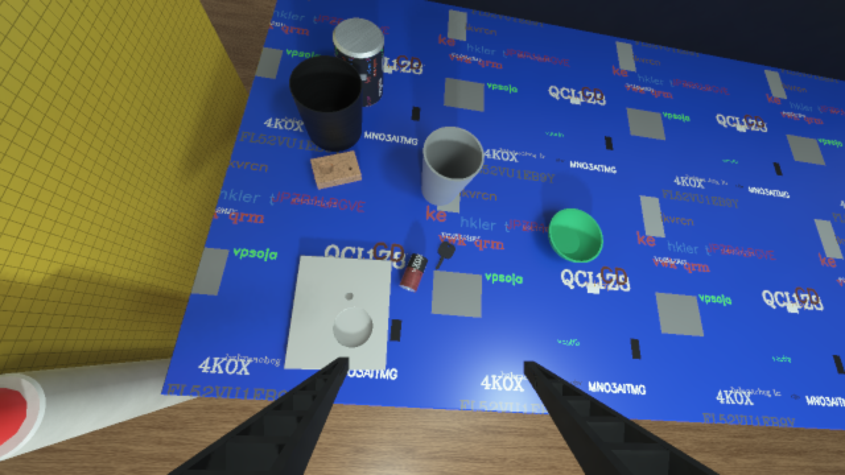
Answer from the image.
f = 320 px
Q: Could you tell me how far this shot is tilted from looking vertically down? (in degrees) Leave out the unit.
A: 19
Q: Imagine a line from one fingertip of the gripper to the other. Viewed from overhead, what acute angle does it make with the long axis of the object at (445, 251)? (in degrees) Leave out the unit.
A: 62
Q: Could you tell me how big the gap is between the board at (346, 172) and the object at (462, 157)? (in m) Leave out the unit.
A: 0.09
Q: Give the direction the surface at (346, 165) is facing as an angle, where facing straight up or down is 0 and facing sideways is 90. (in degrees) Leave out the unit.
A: 1
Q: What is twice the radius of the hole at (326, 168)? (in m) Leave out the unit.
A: 0.02
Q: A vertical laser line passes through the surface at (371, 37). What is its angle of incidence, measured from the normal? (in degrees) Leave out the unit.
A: 0
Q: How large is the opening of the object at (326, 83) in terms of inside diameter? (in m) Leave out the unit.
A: 0.09
